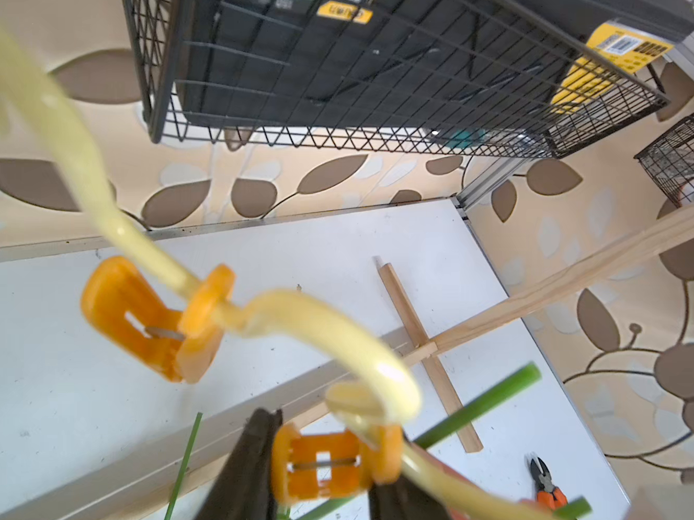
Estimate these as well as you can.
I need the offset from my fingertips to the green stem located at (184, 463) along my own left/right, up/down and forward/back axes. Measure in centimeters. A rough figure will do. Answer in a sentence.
The arm brings its fingertips to the green stem located at (184, 463) by translating the gripper 14 cm left, 26 cm down and 15 cm forward.
